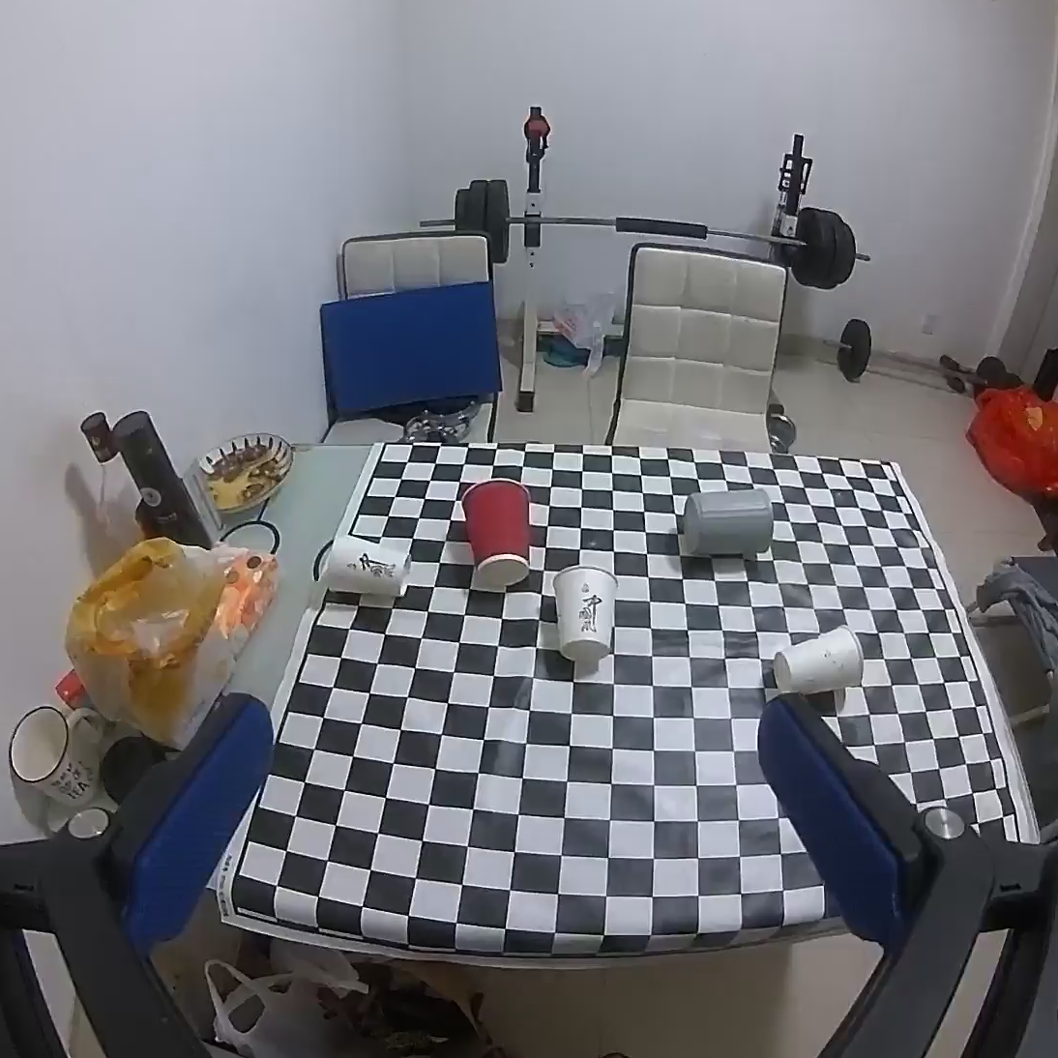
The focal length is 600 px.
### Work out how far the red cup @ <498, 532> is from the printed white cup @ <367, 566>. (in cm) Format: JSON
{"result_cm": 16.0}

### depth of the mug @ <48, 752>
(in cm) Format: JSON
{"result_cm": 48.0}

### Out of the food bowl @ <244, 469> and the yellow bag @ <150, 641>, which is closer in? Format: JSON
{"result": "yellow bag"}

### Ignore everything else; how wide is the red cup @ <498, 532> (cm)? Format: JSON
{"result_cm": 7.7}

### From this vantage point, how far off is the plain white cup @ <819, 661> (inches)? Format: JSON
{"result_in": 22.5}

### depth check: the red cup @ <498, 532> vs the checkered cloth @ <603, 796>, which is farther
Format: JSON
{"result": "red cup"}

